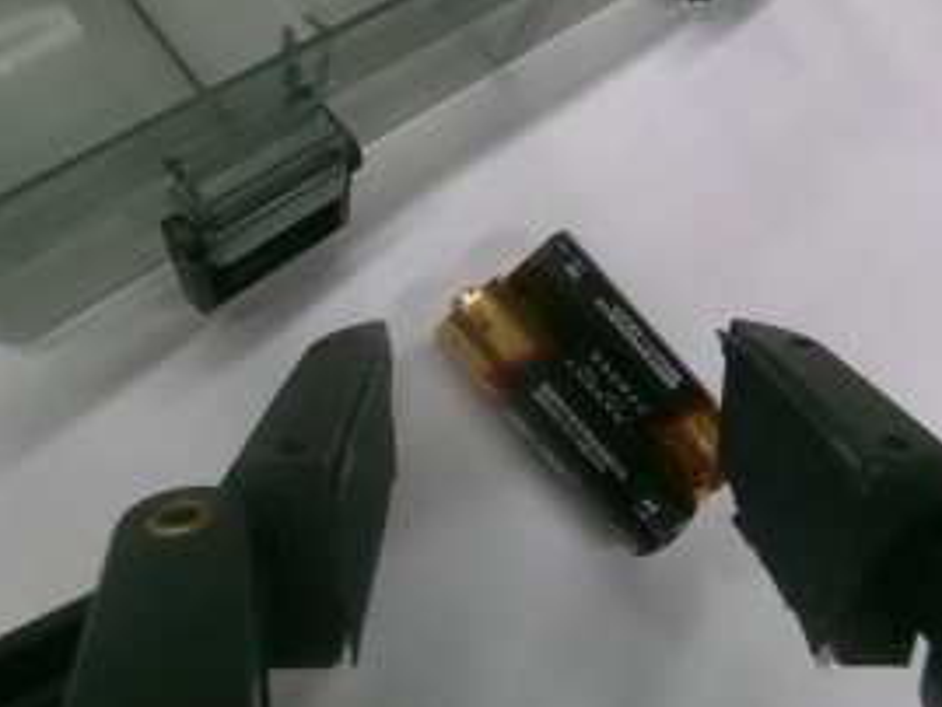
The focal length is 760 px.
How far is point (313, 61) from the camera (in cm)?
8.9
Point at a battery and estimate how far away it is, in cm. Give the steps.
Location: (541, 330)
Edges: (499, 279), (695, 503)
Size in the image = sqrt((695 - 499)**2 + (503 - 279)**2) = 298 px
True size ~ 4.8 cm
Distance = focal length * true size / size in the image = 760 * 4.8 / 298 = 12.2 cm
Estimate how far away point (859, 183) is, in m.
0.168
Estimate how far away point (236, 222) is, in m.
0.093
